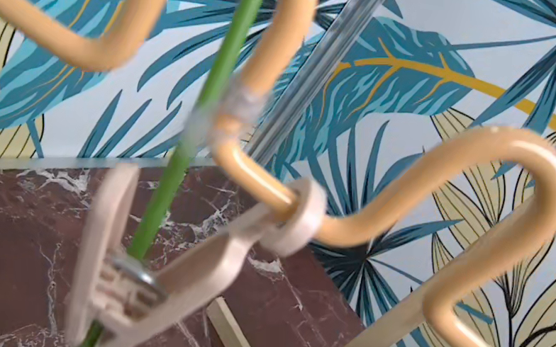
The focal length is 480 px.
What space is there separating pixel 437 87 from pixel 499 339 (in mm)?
347

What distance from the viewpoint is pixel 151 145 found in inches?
28.59

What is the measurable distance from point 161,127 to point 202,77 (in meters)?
0.094

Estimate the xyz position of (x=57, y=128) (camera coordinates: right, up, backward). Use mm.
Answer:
(-283, 53, -578)

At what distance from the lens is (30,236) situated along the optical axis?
47.9cm

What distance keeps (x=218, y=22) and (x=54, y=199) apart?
0.306 metres

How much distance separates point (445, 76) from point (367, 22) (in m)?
0.156

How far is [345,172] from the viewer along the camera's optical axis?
0.840m

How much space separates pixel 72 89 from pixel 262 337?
14.66 inches

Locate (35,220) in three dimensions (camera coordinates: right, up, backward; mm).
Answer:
(-270, -49, -497)

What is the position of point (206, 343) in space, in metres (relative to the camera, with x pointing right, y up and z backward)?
(-0.085, -0.183, -0.538)

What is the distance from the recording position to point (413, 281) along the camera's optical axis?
0.777m

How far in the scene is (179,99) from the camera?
696 millimetres

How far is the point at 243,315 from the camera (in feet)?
1.998

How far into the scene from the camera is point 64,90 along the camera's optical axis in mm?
547

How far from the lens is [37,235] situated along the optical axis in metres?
0.484

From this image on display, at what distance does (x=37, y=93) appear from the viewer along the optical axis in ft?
1.720
